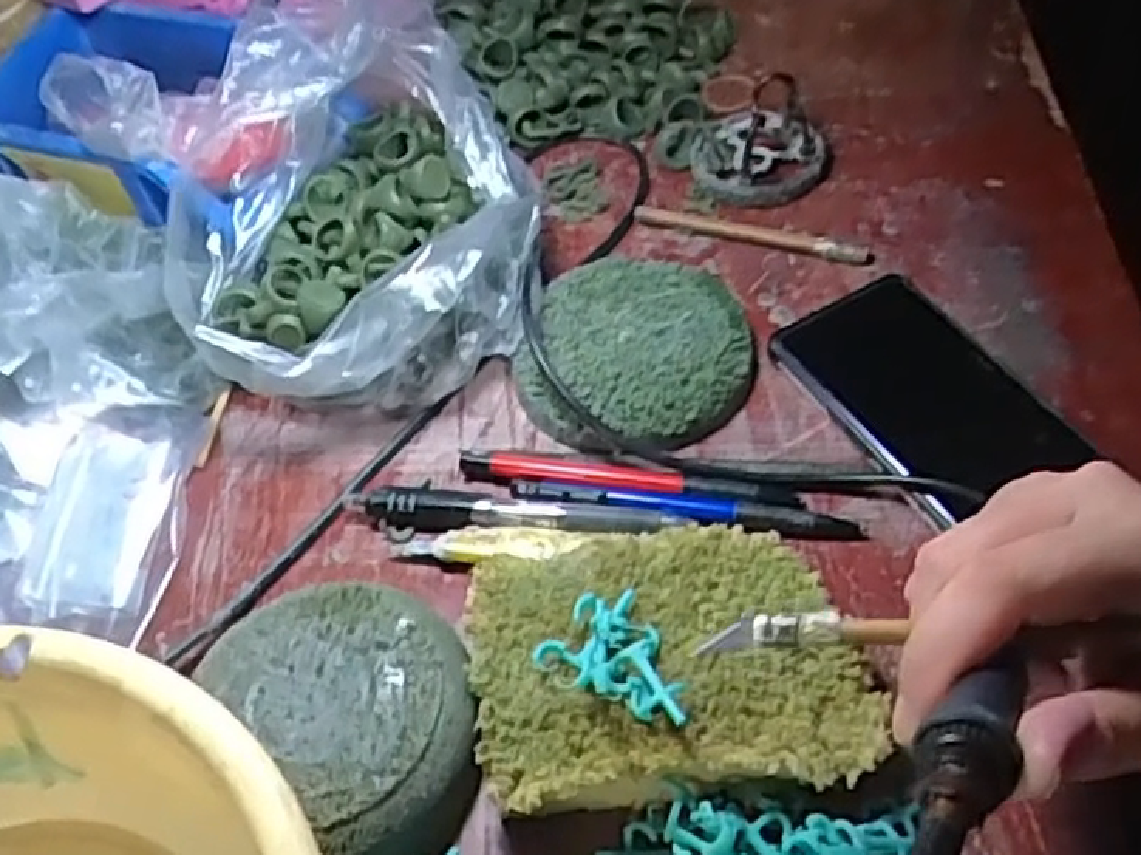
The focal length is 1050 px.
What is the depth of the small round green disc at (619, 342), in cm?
47.2
